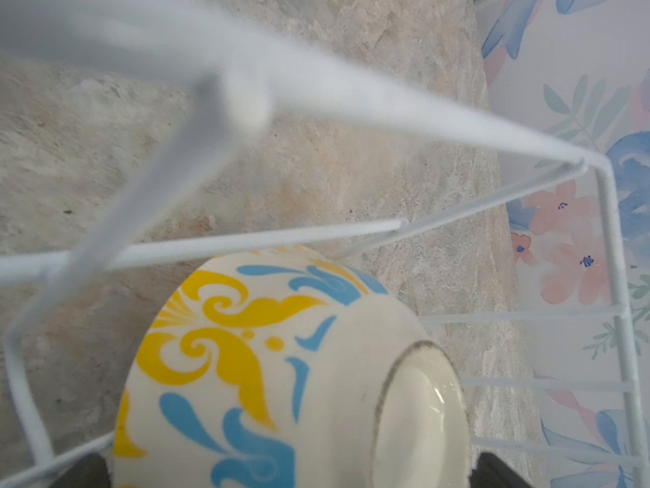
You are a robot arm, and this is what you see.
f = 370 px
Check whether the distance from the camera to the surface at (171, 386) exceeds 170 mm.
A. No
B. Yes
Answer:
A
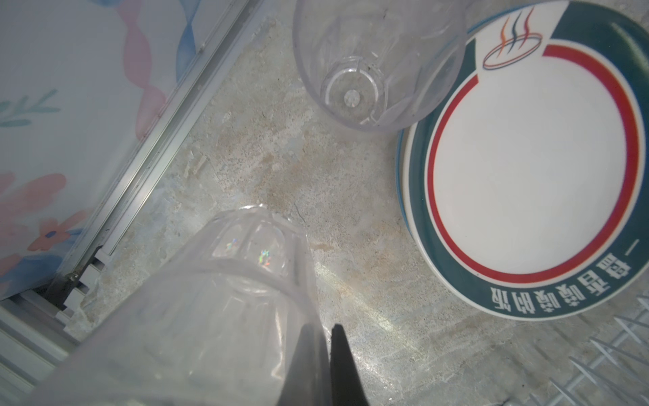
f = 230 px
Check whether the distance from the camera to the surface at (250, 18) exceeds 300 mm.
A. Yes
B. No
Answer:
B
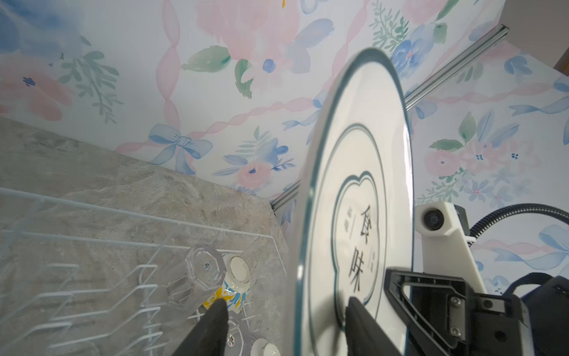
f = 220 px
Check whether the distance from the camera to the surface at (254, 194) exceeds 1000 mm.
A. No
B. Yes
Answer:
A
